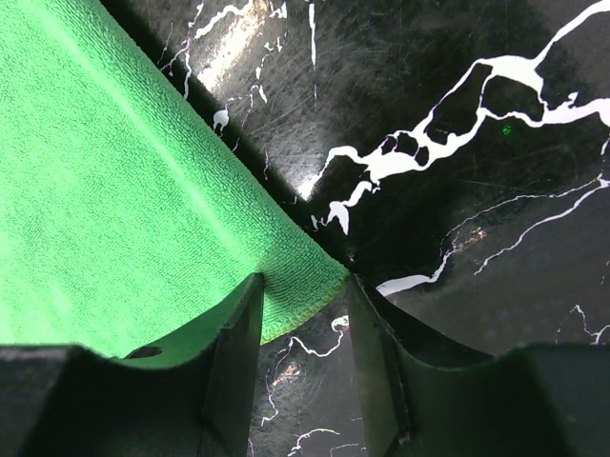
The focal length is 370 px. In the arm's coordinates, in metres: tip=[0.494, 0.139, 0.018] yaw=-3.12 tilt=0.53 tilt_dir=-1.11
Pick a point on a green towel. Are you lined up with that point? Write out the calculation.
Green towel: at (134, 219)
Where the gripper would land: (304, 281)
Offset right in the image: about -0.076 m
Offset up in the image: about 0.020 m
Image right, in the arm's axes = (cos(yaw), sin(yaw)) = (cos(-3.12), sin(-3.12)) = (-1.000, -0.022)
Image up, in the arm's axes = (-sin(yaw), cos(yaw)) = (0.022, -1.000)
Move = offset right * image right + offset up * image up = -0.076 * (-1.000, -0.022) + 0.020 * (0.022, -1.000) = (0.076, -0.018) m
Goal = tip + move = (0.494, 0.139) + (0.076, -0.018) = (0.570, 0.121) m
Distance to move = sqrt(0.076^2 + (-0.018)^2) = 0.078 m
Lined up (within 0.02 m)? 0.078 >= 0.02, so no
